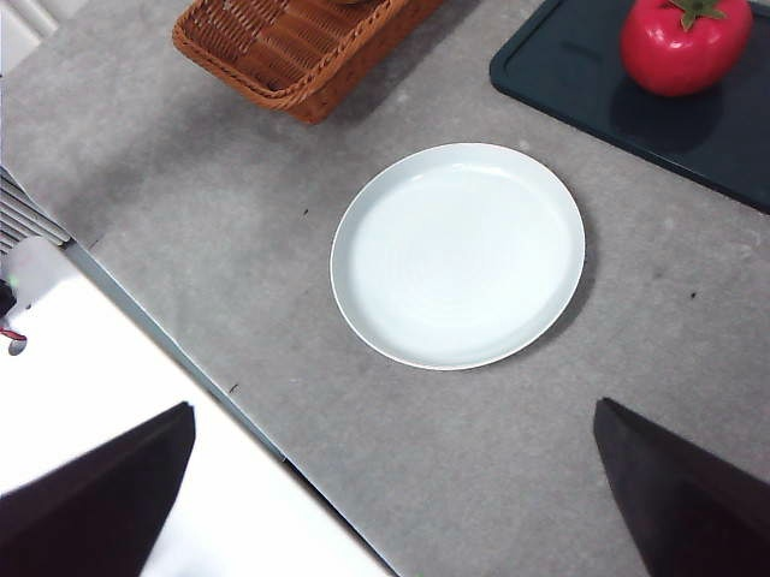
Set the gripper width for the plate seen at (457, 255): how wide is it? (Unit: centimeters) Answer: 18.5 cm
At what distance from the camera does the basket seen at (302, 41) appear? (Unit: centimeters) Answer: 54.7 cm
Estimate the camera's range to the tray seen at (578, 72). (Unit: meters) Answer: 0.447 m
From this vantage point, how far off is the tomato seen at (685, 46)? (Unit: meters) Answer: 0.364 m
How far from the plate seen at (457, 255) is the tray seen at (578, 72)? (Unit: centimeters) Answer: 18.8 cm
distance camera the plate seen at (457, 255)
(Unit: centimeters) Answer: 40.6 cm
